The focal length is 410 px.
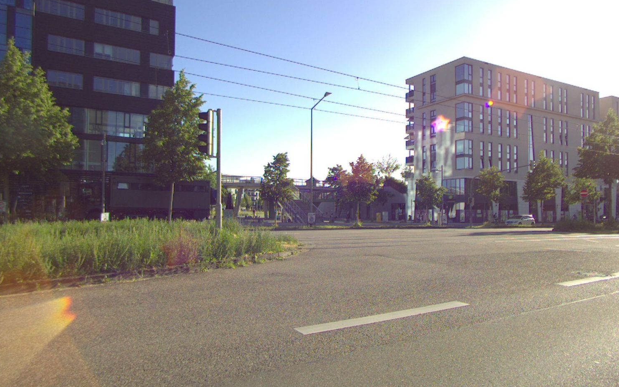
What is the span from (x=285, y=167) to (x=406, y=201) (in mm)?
47030

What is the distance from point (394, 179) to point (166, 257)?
7390cm

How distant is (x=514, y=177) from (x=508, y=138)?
6423mm

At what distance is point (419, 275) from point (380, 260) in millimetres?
1952

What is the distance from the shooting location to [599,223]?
32.4 m

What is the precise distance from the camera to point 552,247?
565 inches

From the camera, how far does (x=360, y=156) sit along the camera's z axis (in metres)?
38.2

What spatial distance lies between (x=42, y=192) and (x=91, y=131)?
7.01 m

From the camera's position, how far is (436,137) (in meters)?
70.1

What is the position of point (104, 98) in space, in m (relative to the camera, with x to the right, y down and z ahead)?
(-20.23, -8.96, 39.42)

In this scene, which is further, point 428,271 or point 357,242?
point 357,242

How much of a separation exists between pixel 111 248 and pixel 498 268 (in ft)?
27.4

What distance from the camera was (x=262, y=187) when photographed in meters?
34.3

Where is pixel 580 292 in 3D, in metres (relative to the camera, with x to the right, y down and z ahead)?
(4.51, 1.60, 7.04)

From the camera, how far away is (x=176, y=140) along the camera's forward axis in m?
27.8

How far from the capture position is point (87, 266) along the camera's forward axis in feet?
23.6

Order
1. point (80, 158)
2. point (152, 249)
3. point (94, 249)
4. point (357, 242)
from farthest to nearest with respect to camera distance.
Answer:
1. point (80, 158)
2. point (357, 242)
3. point (152, 249)
4. point (94, 249)

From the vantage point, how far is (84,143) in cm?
3880

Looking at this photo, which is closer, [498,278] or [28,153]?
[498,278]

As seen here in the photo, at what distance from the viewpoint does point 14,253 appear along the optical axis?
642 cm

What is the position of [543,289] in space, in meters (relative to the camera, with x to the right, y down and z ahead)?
(3.98, 1.57, 7.15)

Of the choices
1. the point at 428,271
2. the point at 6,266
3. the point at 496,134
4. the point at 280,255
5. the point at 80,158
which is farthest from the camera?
the point at 496,134

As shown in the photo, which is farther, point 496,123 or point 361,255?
point 496,123
